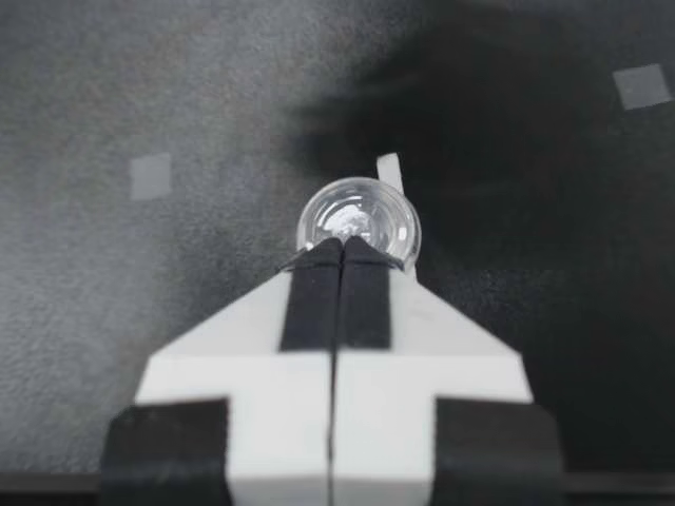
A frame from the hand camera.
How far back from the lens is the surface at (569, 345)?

25.4 cm

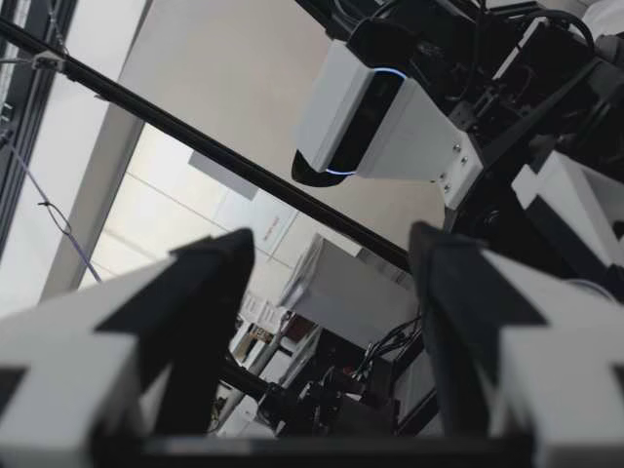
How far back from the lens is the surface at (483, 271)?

8.8 cm

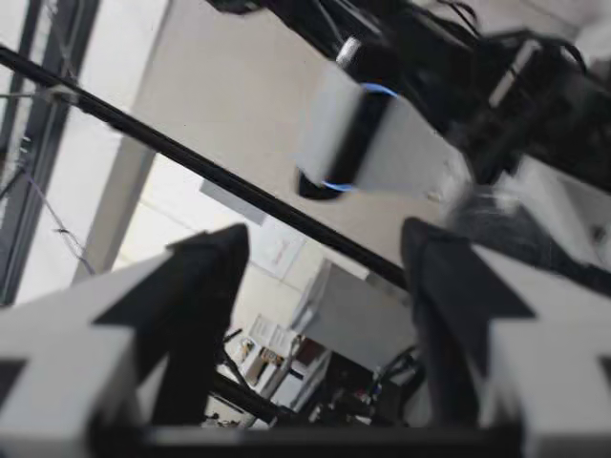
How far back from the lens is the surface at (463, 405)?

9.8 cm

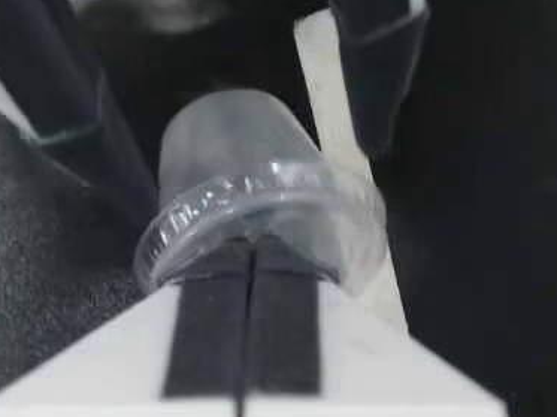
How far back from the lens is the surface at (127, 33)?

21.6 cm

